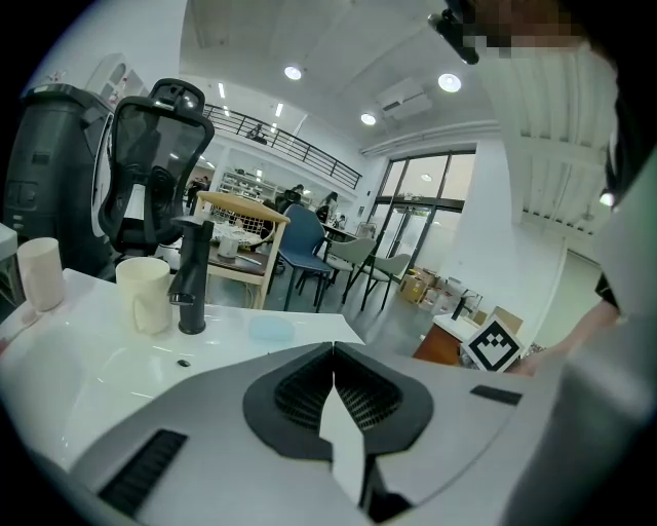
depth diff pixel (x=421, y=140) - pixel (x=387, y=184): -5.0 feet
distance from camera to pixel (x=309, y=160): 16.6 feet
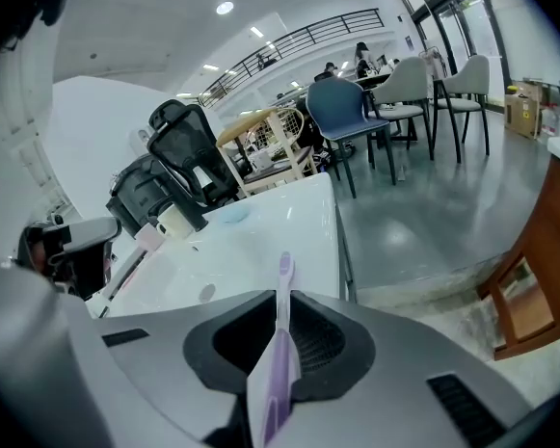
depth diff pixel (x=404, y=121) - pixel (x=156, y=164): 1.3 feet
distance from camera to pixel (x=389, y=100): 2.0 feet
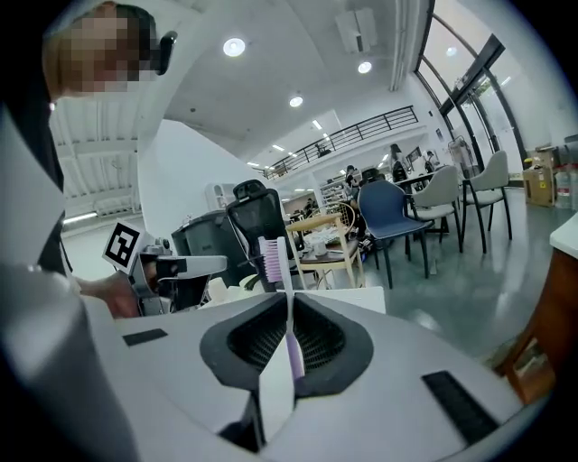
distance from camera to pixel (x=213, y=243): 4.2 feet
